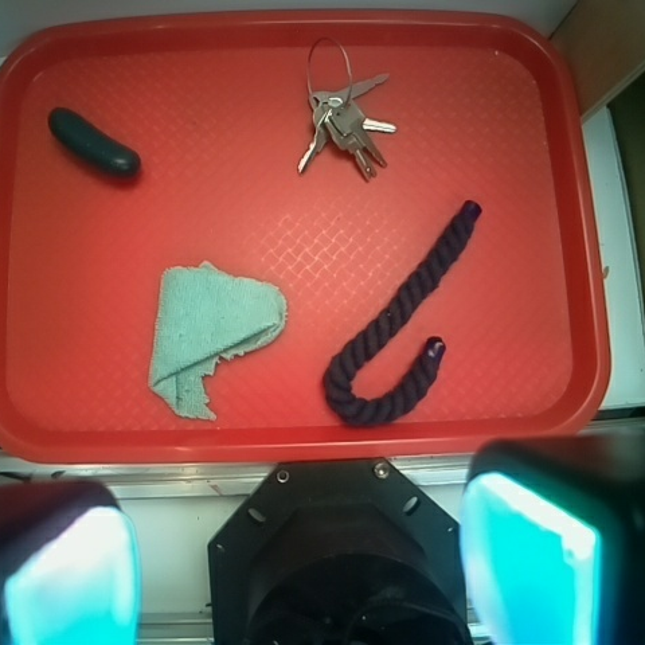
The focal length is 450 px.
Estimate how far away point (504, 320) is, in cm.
29.1
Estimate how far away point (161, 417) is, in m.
0.279
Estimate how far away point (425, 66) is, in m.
0.302
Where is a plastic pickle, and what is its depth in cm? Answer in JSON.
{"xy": [92, 143], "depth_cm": 27.3}
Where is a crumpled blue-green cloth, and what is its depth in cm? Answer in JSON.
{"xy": [211, 336], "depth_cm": 27.2}
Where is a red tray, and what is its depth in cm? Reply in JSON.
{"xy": [569, 202], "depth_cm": 29.2}
